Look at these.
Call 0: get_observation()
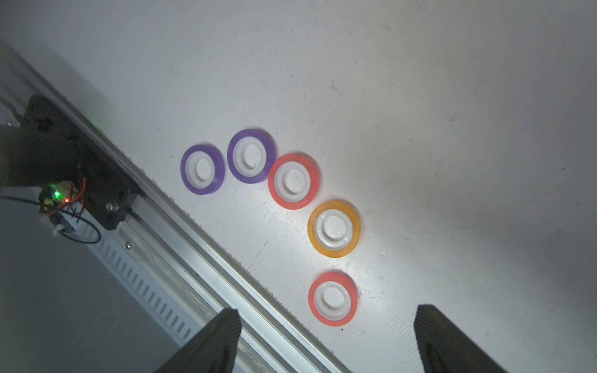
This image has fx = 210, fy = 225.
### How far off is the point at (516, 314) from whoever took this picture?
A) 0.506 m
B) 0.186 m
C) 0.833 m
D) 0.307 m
B

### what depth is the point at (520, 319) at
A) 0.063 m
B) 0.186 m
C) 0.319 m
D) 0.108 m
B

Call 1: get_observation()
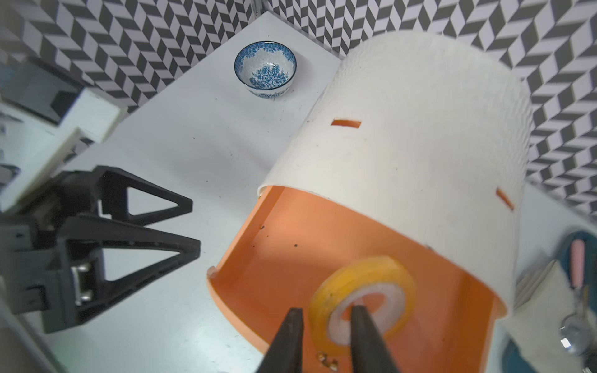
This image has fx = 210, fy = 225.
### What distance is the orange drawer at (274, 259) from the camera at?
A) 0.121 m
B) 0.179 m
B

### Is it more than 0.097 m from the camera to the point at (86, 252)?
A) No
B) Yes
B

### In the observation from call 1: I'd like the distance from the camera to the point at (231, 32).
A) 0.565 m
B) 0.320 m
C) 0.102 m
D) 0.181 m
A

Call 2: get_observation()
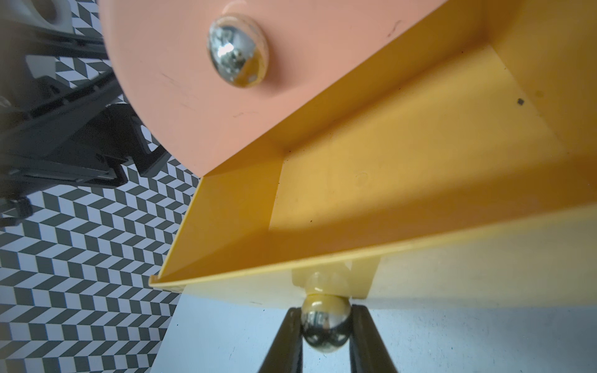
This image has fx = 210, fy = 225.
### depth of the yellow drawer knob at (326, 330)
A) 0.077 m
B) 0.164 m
A

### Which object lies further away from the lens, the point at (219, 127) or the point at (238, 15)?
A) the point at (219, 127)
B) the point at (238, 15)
A

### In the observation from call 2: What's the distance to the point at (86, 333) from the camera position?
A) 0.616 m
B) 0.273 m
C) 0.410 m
C

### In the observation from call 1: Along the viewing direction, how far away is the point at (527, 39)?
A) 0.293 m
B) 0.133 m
A

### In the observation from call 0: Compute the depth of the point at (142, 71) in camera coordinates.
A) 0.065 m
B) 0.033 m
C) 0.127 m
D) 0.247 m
D

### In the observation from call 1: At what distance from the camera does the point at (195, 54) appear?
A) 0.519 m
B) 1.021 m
A

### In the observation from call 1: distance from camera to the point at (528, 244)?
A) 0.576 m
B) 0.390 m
B

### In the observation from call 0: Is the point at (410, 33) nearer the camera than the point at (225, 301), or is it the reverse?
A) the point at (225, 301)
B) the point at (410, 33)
B

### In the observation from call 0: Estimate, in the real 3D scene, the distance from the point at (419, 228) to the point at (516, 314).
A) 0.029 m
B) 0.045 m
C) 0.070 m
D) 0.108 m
D

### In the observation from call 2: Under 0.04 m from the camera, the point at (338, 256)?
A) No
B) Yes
A

